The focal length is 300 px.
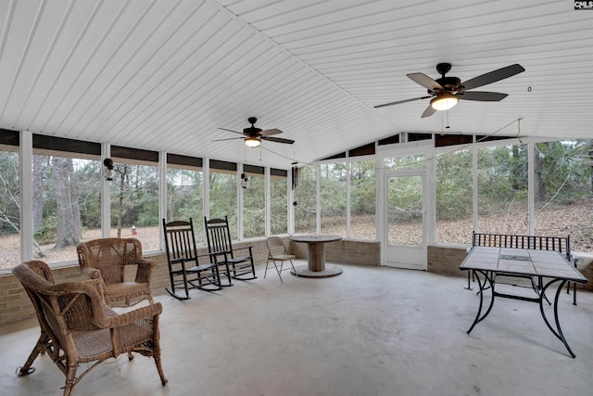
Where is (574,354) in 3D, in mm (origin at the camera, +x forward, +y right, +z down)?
(2801, 2613, 1475)

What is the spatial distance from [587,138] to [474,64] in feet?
11.1

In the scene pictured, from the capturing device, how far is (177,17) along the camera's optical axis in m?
2.53

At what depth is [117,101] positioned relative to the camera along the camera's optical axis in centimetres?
365

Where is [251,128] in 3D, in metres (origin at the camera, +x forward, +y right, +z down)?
(4.31, -0.65, -1.01)

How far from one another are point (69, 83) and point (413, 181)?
20.2 feet

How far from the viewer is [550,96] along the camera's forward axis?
371 centimetres

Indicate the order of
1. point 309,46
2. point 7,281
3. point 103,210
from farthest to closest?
point 103,210 → point 7,281 → point 309,46

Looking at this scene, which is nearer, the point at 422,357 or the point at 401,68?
the point at 422,357

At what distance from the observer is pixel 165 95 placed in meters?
3.72

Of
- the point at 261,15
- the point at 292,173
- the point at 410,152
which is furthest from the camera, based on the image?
the point at 292,173

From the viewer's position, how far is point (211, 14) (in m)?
2.60

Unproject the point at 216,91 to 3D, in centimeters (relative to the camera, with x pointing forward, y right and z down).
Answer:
(378, -102, -136)

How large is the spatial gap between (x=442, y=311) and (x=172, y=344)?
336 cm

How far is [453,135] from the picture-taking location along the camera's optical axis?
20.2 feet

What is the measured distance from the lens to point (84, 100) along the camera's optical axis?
3.52 meters

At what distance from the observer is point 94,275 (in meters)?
3.24

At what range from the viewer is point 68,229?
14.6 feet

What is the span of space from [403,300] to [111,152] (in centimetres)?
519

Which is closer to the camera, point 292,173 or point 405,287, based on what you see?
point 405,287

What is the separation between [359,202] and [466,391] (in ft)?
17.2

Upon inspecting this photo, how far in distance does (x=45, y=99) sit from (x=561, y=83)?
19.1 ft

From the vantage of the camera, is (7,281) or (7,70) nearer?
(7,70)
